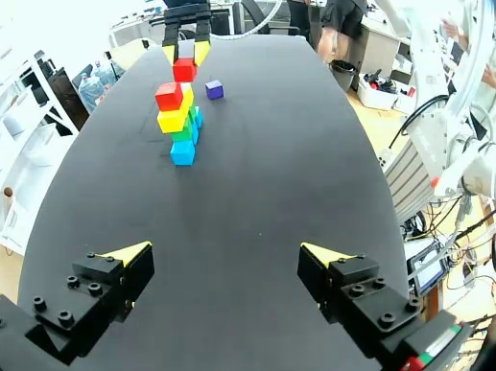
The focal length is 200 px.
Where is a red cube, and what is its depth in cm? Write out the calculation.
Position in the image: (170, 96)
Endpoints: (156, 100), (182, 94)
Span in the image = sqrt((182 - 156)^2 + (100 - 94)^2) = 27 px
True span ≈ 3.6 cm
Depth = focal length * true span / span in the image = 200 * 3.6 / 27 = 26.7 cm
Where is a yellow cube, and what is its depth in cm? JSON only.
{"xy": [172, 120], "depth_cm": 26.9}
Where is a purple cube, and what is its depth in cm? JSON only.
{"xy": [214, 90], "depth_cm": 41.2}
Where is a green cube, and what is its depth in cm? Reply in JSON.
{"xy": [184, 134], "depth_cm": 30.7}
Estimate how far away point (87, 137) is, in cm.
41.4
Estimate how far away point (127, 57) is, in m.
1.42
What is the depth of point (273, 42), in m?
0.64
